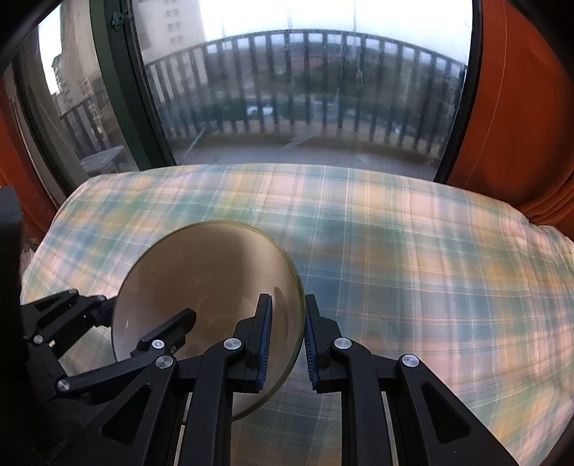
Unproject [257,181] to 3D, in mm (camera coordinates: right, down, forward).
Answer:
(-36, -81, 272)

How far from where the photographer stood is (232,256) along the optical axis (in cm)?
14.5

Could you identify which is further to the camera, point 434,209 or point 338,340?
point 434,209

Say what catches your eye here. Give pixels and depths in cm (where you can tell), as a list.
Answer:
- bowl (201, 287): 15.3 cm
- plaid cloth (413, 258): 19.7 cm
- large window (305, 90)

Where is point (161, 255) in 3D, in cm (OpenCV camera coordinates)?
(-8.8, 0.7, 13.9)

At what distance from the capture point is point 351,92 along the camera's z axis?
0.330 m

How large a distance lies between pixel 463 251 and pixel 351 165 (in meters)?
0.334

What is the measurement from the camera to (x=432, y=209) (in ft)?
0.748

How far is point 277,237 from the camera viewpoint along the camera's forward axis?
0.222 metres

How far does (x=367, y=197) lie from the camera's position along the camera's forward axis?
0.802 ft

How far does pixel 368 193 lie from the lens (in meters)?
0.247

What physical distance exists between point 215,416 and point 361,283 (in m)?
0.167

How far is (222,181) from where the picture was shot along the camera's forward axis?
27.9 centimetres

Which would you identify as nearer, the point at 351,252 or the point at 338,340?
the point at 338,340

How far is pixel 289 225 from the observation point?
23.0 cm

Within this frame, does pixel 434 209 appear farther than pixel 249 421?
Yes

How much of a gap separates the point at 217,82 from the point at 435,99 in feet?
1.448

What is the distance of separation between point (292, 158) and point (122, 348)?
1.593 feet
